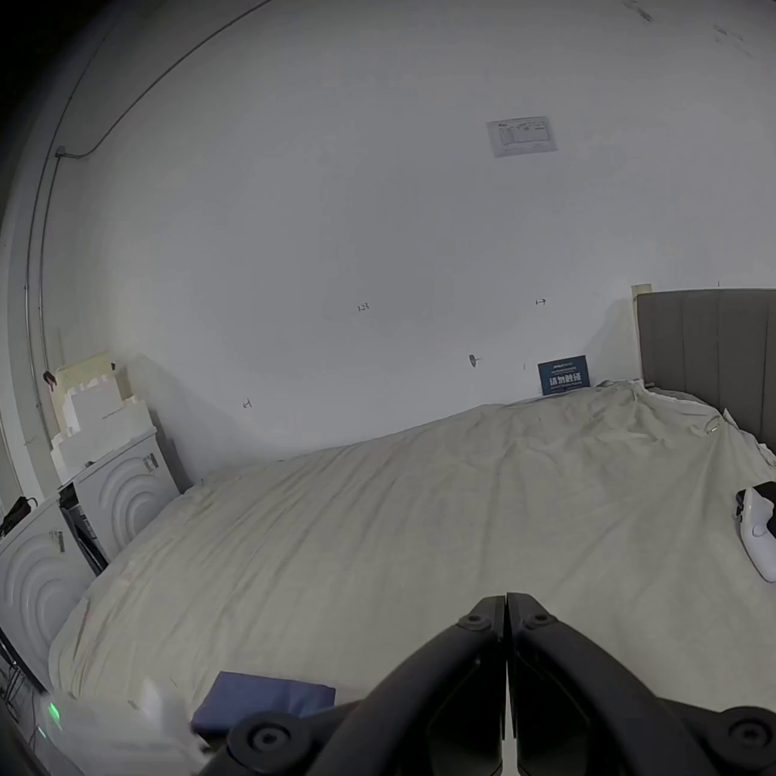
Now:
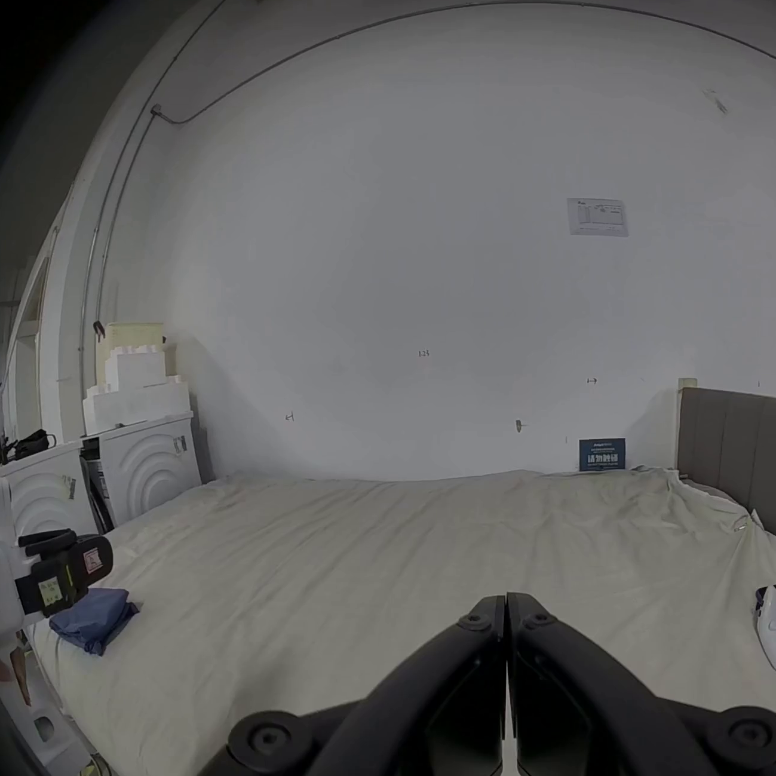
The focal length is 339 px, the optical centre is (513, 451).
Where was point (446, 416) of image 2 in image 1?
[398, 366]
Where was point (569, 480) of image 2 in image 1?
[531, 406]
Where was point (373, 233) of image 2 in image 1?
[291, 201]
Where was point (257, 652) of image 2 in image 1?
[241, 642]
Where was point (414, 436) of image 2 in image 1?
[370, 392]
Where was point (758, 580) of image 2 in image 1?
[737, 482]
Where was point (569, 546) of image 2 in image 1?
[532, 473]
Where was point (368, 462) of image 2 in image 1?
[331, 429]
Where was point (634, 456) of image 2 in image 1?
[597, 372]
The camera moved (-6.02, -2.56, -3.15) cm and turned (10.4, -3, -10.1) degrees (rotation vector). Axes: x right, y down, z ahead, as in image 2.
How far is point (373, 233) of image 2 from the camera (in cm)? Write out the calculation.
In image 1: (291, 201)
Lens distortion: too large to triangulate
Estimated depth ≈ 107.9 cm
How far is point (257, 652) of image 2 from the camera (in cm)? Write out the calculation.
In image 1: (241, 642)
Lens distortion: too large to triangulate
Estimated depth ≈ 34.9 cm
